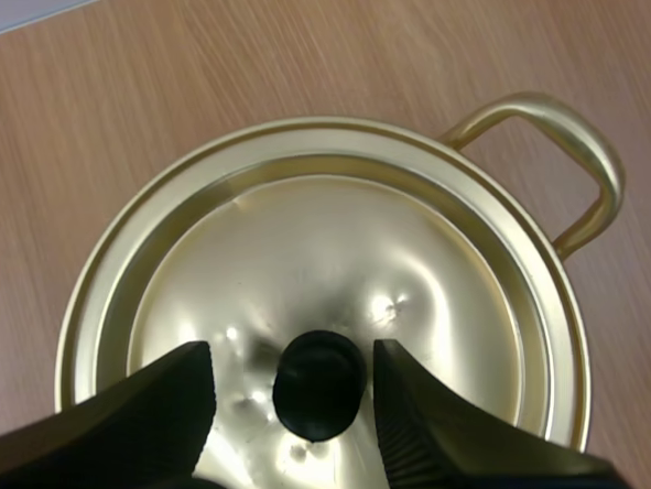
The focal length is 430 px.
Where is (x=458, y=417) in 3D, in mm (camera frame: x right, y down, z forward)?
(23, 30, 72)

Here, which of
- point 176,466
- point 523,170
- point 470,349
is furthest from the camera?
point 523,170

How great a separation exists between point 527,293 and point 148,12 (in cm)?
22.3

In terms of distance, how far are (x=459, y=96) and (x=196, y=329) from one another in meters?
0.16

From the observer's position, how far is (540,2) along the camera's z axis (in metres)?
0.21

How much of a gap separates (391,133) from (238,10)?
12.9 centimetres

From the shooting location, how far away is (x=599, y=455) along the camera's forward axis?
0.643 feet

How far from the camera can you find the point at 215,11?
220 millimetres

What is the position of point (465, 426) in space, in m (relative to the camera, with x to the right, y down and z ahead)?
(0.023, 0.030, 0.068)

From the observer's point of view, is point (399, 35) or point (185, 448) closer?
point (185, 448)

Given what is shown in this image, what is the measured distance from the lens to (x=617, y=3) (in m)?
0.21

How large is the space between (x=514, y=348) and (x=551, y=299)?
0.02 metres

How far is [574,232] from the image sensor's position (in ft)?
0.67

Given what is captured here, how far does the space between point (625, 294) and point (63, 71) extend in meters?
0.30

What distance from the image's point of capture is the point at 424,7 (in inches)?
8.45

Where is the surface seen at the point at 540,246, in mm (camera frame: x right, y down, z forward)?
(70, 1, 137)

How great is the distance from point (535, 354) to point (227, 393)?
9.7 cm

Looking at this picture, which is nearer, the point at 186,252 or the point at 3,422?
the point at 186,252

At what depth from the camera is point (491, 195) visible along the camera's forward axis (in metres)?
0.14

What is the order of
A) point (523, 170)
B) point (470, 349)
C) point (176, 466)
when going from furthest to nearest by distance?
point (523, 170)
point (470, 349)
point (176, 466)

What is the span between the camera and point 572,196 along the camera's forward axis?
205 millimetres

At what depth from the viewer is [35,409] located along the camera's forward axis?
213 mm
